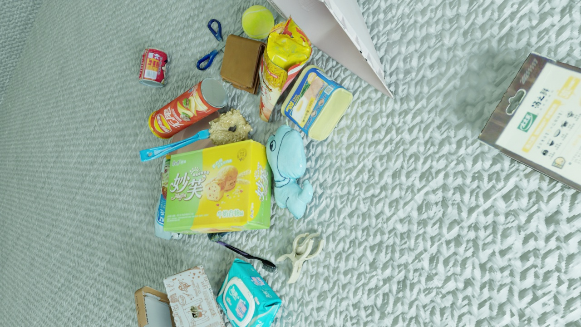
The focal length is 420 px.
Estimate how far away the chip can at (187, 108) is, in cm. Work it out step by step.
Edge pixels: (150, 129), (224, 87)
Physical size across the view ≈ 18.8 cm
Size in pixels = √((224 - 150)² + (129 - 87)²) = 85 px
Depth = focal length × physical size / size in pixels = 420 × 18.8 / 85 = 92.9 cm
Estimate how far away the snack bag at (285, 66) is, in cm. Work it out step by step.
Edge pixels: (309, 41), (260, 116)
Physical size across the view ≈ 15.9 cm
Size in pixels = √((309 - 260)² + (116 - 41)²) = 90 px
Depth = focal length × physical size / size in pixels = 420 × 15.9 / 90 = 74.2 cm
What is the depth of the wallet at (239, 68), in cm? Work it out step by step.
Edge pixels: (247, 38), (237, 88)
Physical size across the view ≈ 10.9 cm
Size in pixels = √((247 - 237)² + (88 - 38)²) = 51 px
Depth = focal length × physical size / size in pixels = 420 × 10.9 / 51 = 89.8 cm
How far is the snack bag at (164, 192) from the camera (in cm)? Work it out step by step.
Edge pixels: (166, 155), (179, 238)
Physical size across the view ≈ 18.9 cm
Size in pixels = √((179 - 166)² + (238 - 155)²) = 84 px
Depth = focal length × physical size / size in pixels = 420 × 18.9 / 84 = 94.5 cm
